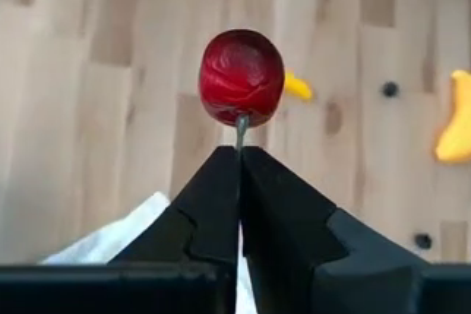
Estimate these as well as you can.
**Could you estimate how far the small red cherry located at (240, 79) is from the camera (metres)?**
Close to 0.108 metres.

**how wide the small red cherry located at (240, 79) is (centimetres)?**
I'd estimate 2.0 centimetres.

